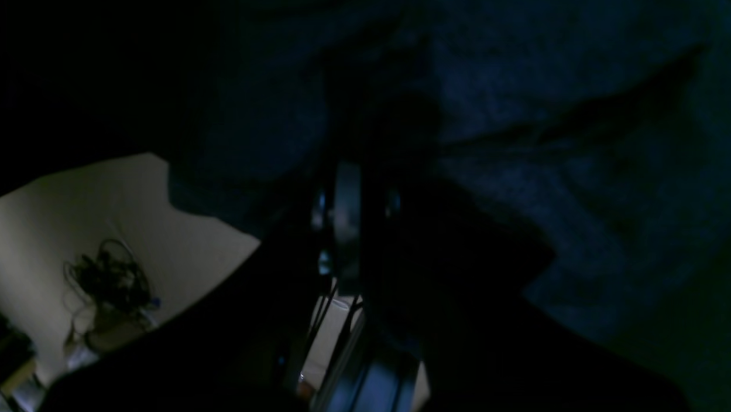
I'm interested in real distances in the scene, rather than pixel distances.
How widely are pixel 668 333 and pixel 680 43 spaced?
125mm

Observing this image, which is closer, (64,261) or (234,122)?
(234,122)

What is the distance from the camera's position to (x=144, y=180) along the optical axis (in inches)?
51.58

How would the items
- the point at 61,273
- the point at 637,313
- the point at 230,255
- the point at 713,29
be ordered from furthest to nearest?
the point at 61,273 > the point at 230,255 > the point at 637,313 > the point at 713,29

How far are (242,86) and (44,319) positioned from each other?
3.12 meters

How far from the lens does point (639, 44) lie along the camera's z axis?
107 mm

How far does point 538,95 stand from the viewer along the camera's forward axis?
4.70 inches

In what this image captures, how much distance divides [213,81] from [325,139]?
0.07 meters

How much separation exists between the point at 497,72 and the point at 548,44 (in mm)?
18

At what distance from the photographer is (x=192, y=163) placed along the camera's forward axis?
0.17m

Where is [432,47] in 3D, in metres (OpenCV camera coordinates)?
(0.026, -0.061, 0.123)

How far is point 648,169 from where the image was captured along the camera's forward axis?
0.12 m

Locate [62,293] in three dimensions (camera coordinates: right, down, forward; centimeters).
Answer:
(-189.5, 55.0, 196.9)

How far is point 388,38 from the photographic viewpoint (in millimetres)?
127

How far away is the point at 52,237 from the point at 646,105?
2.44 m

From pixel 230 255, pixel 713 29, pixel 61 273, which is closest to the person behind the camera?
pixel 713 29

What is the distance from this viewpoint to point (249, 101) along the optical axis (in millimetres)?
154

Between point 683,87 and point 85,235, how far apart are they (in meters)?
2.17

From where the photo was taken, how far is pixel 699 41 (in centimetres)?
10.2

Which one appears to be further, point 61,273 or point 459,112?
point 61,273

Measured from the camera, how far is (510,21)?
0.11 meters

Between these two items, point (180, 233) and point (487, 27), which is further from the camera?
point (180, 233)

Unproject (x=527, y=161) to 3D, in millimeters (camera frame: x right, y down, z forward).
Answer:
(64, -18, 127)
